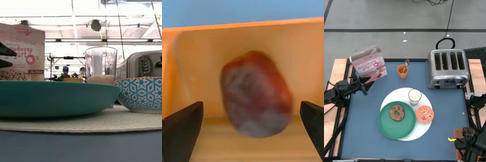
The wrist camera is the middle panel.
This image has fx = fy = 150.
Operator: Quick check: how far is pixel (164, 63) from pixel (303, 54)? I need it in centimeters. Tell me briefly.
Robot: Measured point to point, pixel (164, 63) and pixel (303, 54) are 13.9 centimeters apart.
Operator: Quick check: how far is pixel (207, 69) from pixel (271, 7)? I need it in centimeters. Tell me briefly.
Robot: Measured point to point, pixel (207, 69) and pixel (271, 7) are 9.2 centimeters apart.
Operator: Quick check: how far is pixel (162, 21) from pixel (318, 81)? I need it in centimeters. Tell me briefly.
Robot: Measured point to point, pixel (162, 21) and pixel (318, 81) are 18.3 centimeters apart.
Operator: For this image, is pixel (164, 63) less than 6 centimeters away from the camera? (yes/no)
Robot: no
